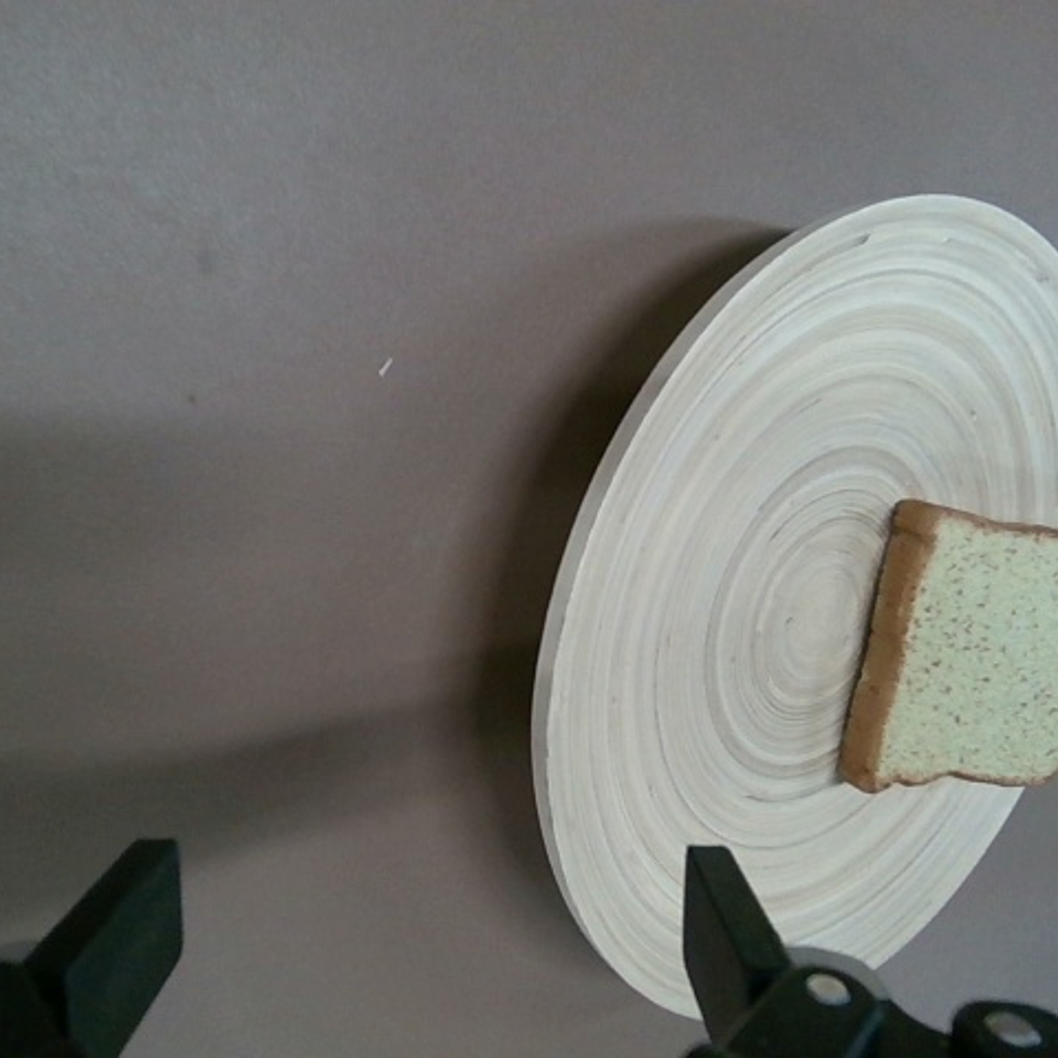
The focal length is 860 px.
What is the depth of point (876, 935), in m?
0.35
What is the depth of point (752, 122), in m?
0.27
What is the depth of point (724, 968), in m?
0.12
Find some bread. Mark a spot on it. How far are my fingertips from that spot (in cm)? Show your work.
Where the fingertips would meet: pixel (436, 861), depth: about 16.4 cm
Bread: pixel (1015, 633), depth: about 34.1 cm
Ahead = object depth - fingertip depth = 34.1 - 16.4 = 17.7 cm
Right of the fingertips: about 22.2 cm
Down from the fingertips: about -2.4 cm
Total distance = sqrt(ahead^2 + right^2 + down^2) = sqrt(17.7^2 + 22.2^2 + (-2.4)^2) = 28.5 cm
